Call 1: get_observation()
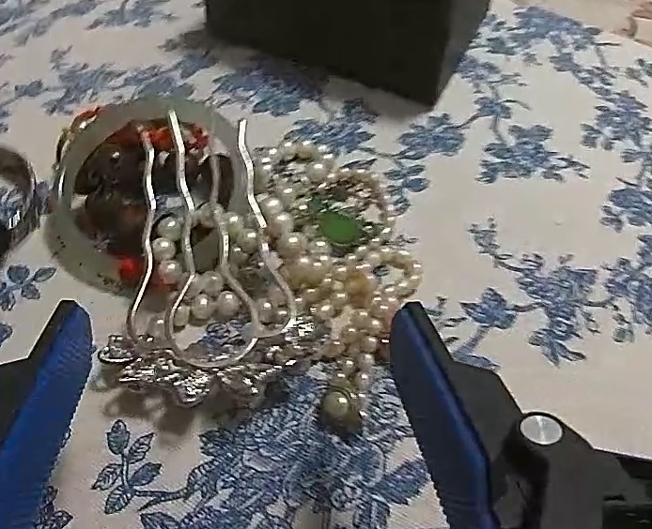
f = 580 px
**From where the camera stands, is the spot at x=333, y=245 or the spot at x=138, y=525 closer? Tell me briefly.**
The spot at x=138, y=525, by the look of it.

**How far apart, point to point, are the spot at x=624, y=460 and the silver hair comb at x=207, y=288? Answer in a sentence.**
The distance is about 5.1 inches.

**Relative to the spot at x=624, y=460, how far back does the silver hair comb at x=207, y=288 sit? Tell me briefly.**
3.8 inches.

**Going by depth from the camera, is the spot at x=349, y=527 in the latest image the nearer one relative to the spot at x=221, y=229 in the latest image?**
yep

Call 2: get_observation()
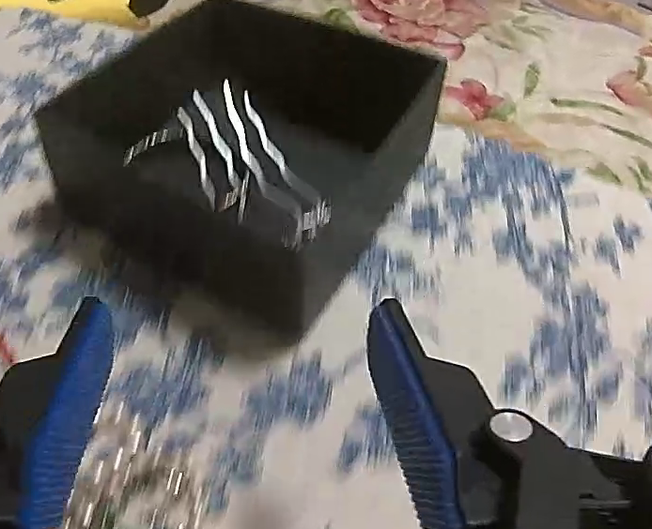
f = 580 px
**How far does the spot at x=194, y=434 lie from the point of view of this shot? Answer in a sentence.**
I'd say 7.3 inches.

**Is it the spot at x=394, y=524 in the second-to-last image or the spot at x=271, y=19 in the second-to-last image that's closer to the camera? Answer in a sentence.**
That's the spot at x=394, y=524 in the second-to-last image.

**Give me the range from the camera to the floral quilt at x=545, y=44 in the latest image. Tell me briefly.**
Looks like 38.0 inches.

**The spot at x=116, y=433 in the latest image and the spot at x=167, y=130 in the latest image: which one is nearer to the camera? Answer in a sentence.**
Pretty sure it's the spot at x=116, y=433 in the latest image.

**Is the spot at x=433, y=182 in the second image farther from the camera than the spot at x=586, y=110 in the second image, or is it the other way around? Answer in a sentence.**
The spot at x=586, y=110 in the second image is further away.

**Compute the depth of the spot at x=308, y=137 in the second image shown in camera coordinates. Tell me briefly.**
11.4 inches, roughly.

